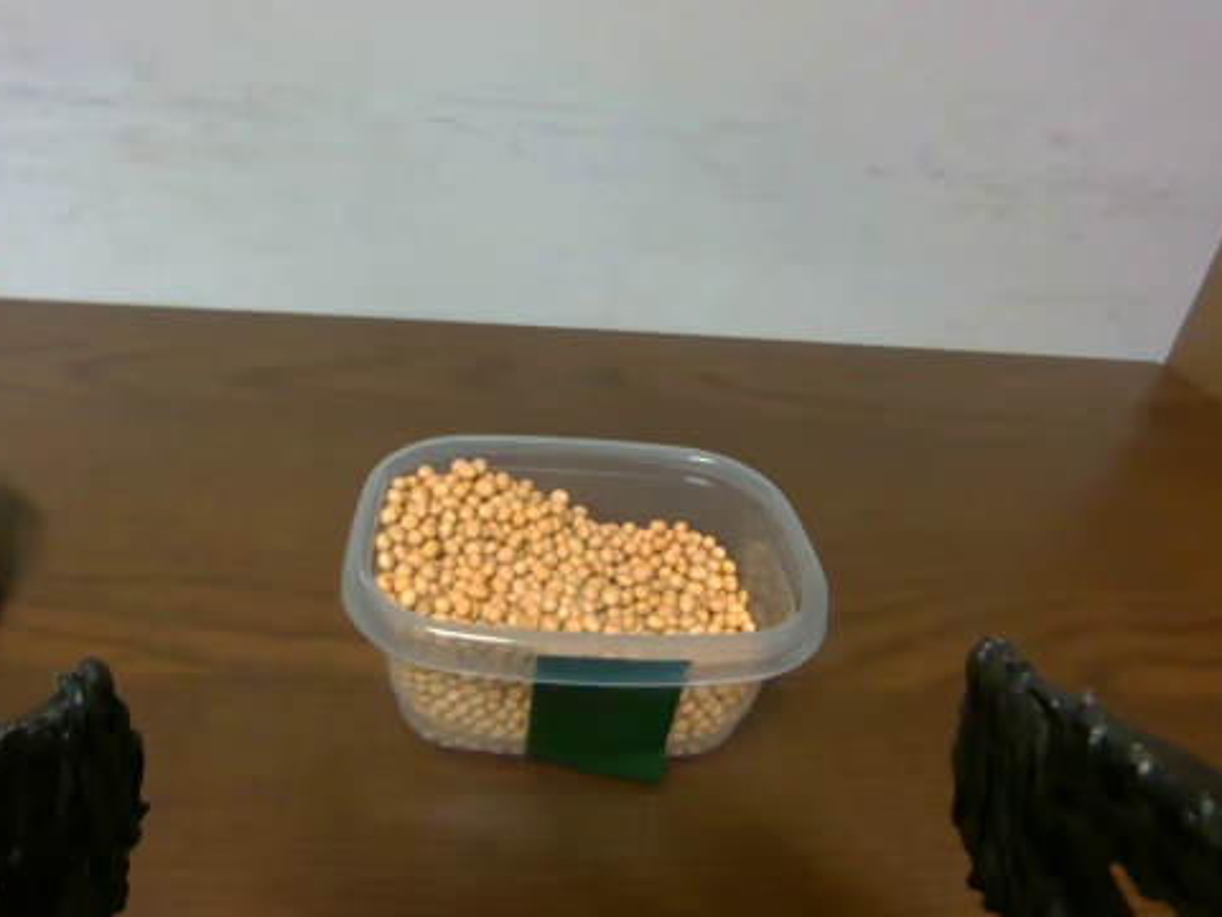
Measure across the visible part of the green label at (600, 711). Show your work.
Real span ≈ 4.8 cm
Endpoints: (533, 700), (673, 723)
Span in the image = √((673 - 533)² + (723 - 700)²) = 142 px
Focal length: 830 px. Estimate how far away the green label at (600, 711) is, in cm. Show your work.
Distance = focal length · real span / span in the image = 830 · 4.8 / 142 = 28.1 cm
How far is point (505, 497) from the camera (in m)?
0.32
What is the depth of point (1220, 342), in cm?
61.2
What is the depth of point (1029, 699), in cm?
8.0
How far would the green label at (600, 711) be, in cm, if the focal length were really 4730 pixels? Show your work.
Distance = focal length · real span / span in the image = 4730 · 4.8 / 142 = 159.9 cm
